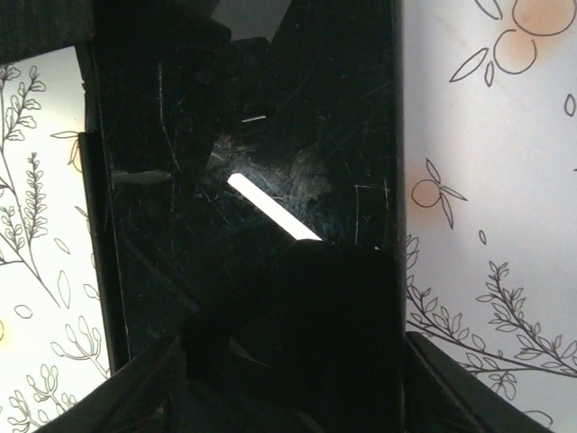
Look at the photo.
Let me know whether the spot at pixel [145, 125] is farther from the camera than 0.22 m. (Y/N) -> N
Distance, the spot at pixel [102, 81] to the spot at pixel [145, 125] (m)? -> 0.016
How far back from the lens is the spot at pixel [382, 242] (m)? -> 0.089
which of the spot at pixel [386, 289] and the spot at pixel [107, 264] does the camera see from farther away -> spot at pixel [107, 264]
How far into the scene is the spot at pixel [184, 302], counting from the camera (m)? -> 0.100
